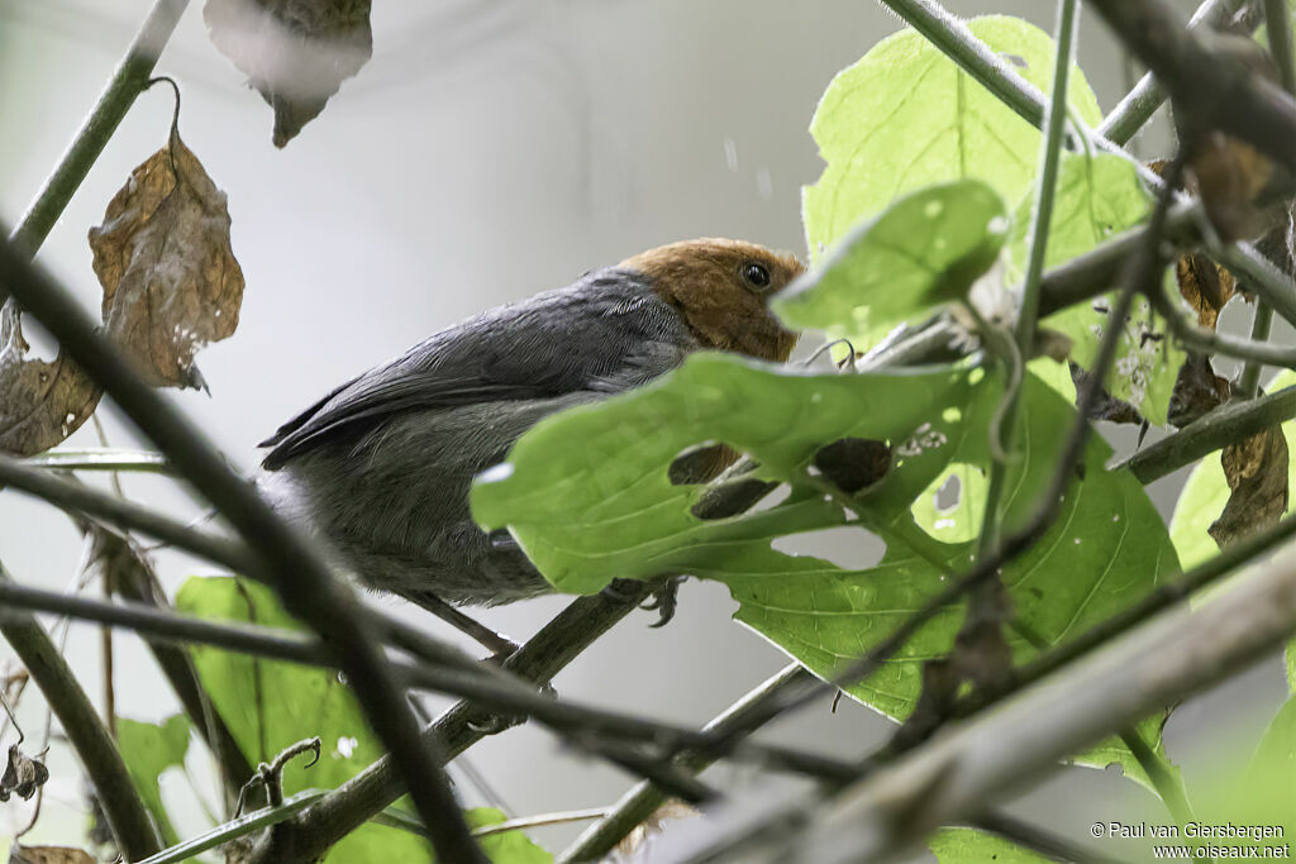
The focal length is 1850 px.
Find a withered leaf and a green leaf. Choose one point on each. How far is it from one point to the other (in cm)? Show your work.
Withered leaf: pixel (167, 265), depth ≈ 37.7 cm
Green leaf: pixel (809, 598), depth ≈ 31.1 cm
Difference in the image plane ≈ 14.0 cm
Depth difference = 37.7 - 31.1 = 6.6 cm
Distance = √(difference in the image plane² + depth difference²) = √(14.0² + 6.6²) = 15.5 cm
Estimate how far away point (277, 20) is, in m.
0.362
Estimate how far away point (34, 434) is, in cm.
36.0
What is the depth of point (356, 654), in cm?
22.3
